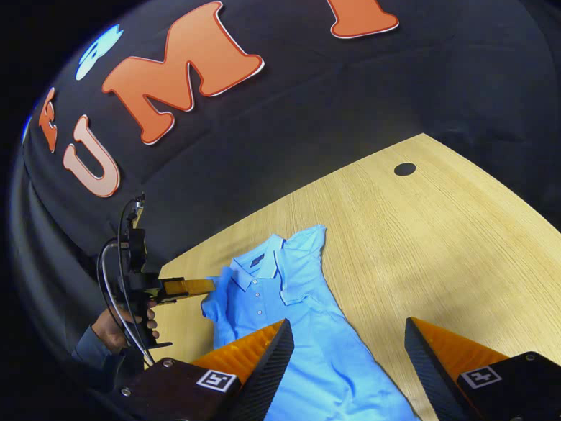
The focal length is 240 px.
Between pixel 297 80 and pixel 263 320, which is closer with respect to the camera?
pixel 263 320

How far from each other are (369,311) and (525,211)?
31.8cm

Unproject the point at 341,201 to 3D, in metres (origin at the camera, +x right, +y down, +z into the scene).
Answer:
(0.137, -0.023, 0.501)

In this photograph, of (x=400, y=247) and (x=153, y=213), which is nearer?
(x=400, y=247)

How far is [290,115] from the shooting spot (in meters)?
0.490

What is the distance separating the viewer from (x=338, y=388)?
8.33 inches

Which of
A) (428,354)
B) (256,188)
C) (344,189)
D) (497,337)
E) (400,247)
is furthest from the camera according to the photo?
(256,188)

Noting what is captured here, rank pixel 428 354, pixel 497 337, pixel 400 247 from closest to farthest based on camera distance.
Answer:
pixel 428 354 < pixel 497 337 < pixel 400 247

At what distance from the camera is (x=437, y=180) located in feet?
1.246

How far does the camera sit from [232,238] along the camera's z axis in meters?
0.660

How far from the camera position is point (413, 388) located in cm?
15.6

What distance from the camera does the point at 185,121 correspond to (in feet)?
1.568

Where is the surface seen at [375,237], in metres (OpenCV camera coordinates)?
(0.164, 0.053, 0.373)

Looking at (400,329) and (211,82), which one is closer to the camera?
(400,329)

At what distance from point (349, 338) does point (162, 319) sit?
0.595m

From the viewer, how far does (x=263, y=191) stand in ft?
2.127

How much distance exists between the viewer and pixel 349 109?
0.477 metres

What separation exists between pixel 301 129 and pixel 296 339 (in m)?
0.492

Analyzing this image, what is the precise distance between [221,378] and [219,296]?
15.96 inches

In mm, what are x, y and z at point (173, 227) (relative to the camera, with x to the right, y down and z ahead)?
(-366, 55, 716)

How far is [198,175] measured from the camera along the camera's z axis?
59.3 centimetres

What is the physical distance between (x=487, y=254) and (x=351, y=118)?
445 mm

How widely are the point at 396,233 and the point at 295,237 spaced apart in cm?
21.0
